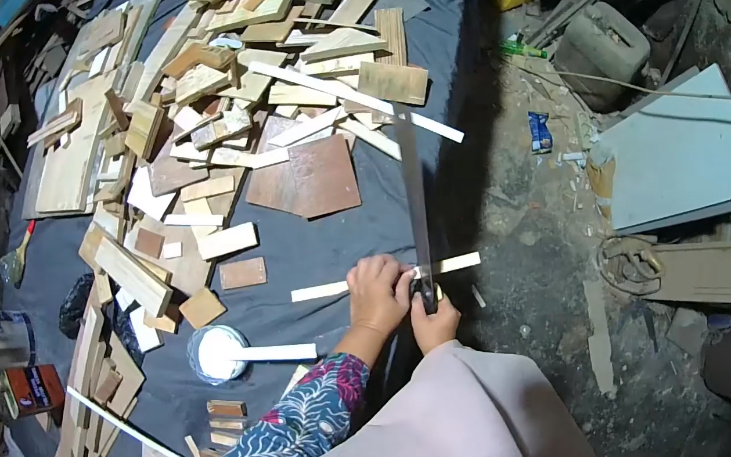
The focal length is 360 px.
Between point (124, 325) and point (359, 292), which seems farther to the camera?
point (124, 325)

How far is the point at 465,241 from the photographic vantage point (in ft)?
3.933

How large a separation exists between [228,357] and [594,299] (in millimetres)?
1237

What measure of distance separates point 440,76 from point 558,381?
1.167m

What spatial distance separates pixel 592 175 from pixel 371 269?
1091 mm

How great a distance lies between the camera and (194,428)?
20.45 inches

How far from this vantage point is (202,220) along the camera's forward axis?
1.825ft

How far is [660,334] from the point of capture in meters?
1.034

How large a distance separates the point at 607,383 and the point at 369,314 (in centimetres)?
121.8

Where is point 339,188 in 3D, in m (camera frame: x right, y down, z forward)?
(-0.039, -0.060, 0.530)

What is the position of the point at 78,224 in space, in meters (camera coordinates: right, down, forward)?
(-0.688, -0.023, 0.651)

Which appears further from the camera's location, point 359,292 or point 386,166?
point 386,166

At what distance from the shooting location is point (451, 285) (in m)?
1.209

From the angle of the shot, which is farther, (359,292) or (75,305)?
(75,305)

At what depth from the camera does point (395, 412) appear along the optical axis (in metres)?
0.357

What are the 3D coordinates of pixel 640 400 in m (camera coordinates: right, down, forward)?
(1.135, 0.683, 1.004)

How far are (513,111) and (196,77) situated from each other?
3.801ft

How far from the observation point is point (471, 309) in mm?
1194

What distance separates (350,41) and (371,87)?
3.76 inches

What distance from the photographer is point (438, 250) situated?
1.203m

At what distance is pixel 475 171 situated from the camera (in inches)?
49.55
